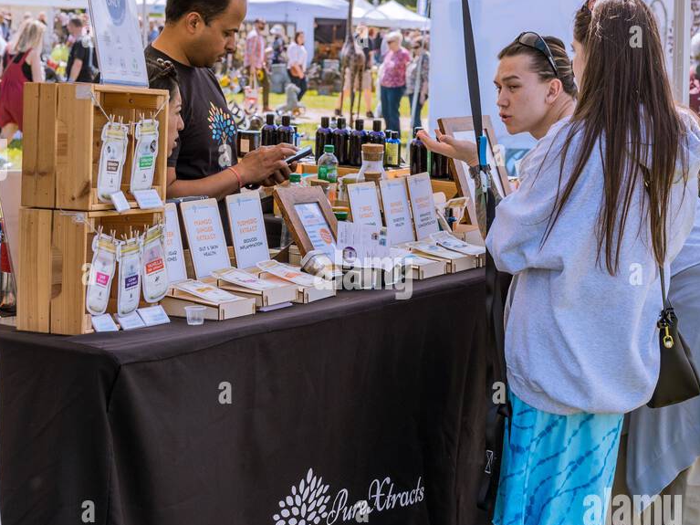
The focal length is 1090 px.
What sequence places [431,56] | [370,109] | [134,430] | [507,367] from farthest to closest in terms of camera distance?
1. [370,109]
2. [431,56]
3. [507,367]
4. [134,430]

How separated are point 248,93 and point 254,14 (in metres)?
5.58

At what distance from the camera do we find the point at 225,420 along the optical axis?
8.15 ft

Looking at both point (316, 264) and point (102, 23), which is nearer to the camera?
point (102, 23)

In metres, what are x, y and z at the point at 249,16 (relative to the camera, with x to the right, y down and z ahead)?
(-2.53, -6.18, 27.82)

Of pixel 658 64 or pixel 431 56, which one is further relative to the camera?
pixel 431 56

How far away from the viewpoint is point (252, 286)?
2.67 meters

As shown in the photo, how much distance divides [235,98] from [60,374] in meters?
21.6

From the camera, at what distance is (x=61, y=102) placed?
2321mm

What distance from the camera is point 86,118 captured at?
90.3 inches

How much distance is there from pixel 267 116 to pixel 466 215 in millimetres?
852

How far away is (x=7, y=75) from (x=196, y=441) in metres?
8.11

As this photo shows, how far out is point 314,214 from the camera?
3159 millimetres

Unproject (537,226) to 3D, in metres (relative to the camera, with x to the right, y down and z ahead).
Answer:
(0.43, -0.08, 2.53)

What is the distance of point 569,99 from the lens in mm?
3004

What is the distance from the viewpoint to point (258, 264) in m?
2.92

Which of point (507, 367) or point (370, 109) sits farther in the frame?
point (370, 109)

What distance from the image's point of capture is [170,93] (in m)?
3.13

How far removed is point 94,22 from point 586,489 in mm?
1587

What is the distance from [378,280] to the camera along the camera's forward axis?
300 centimetres

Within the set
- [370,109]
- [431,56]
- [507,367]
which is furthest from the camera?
[370,109]

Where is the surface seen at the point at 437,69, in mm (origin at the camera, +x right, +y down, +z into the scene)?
(843, -1848, 10551)

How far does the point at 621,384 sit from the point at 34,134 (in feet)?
4.76
